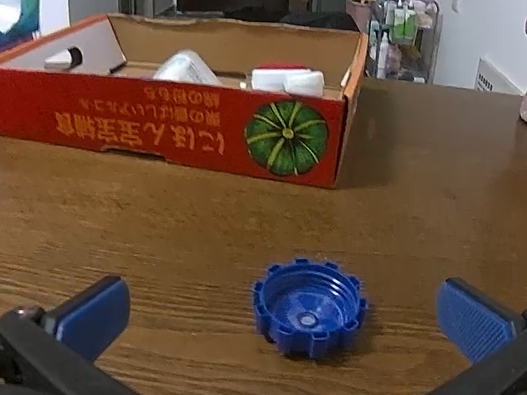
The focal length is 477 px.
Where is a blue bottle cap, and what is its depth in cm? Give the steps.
Position in the image: (311, 309)
Edge pixels: (252, 301), (366, 316)
Apparent size = √((366 - 252)² + (316 - 301)²) = 115 px
Physical size ≈ 5.4 cm
Depth = focal length · physical size / apparent size = 477 · 5.4 / 115 = 22.4 cm
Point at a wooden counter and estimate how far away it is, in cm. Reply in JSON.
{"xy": [155, 219], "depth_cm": 30.4}
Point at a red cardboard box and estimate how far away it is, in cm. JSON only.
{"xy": [169, 124], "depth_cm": 34.9}
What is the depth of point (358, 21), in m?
2.47
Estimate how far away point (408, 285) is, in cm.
26.1
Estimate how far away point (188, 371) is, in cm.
20.1
